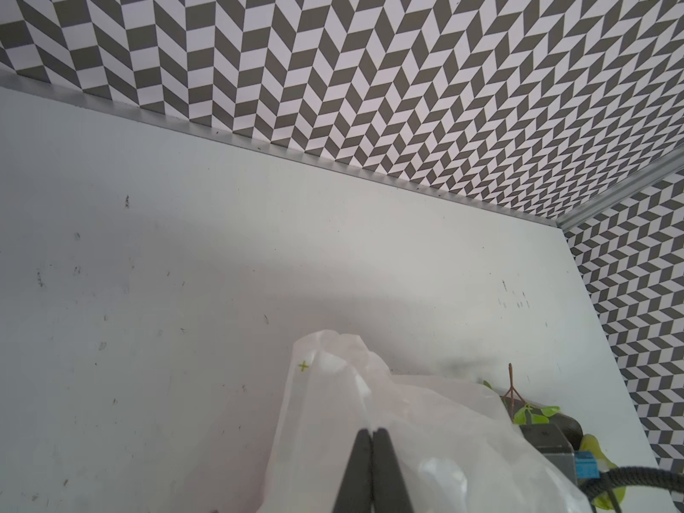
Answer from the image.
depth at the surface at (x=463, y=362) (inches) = 15.8
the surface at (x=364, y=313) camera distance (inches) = 14.5
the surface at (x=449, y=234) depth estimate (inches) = 19.9
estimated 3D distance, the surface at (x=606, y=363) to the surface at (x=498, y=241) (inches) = 13.0
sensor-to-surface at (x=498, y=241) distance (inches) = 22.1
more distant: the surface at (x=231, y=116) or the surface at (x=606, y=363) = surface at (x=606, y=363)
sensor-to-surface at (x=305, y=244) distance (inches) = 14.7
